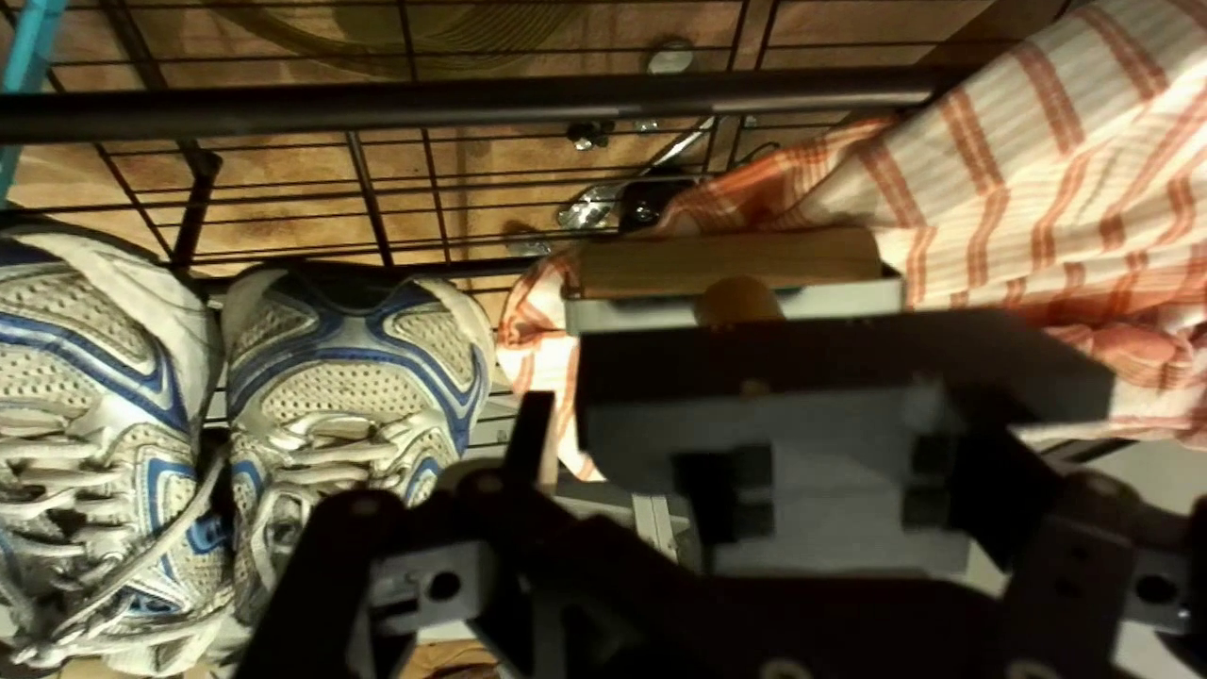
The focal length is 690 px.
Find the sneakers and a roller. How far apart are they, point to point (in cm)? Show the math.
Sneakers: at (351, 387), depth ≈ 24.1 cm
Roller: at (650, 261), depth ≈ 25.4 cm
Difference across the image ≈ 11.4 cm
Depth difference = 25.4 - 24.1 = 1.3 cm
Distance = √(difference across the image² + depth difference²) = √(11.4² + 1.3²) = 11.5 cm
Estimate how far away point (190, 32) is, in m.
0.475
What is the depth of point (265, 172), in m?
0.580
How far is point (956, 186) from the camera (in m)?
0.243
